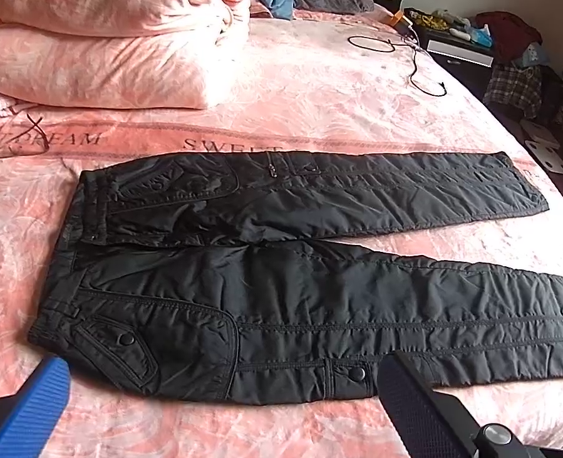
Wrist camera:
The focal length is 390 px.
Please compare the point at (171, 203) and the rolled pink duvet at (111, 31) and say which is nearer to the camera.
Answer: the point at (171, 203)
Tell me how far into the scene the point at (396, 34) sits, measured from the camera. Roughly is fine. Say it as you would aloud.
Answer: one hundred forty-nine centimetres
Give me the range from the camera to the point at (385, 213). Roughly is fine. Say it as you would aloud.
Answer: sixty centimetres
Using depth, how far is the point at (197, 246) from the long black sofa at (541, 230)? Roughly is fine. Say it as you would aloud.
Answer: no long black sofa visible
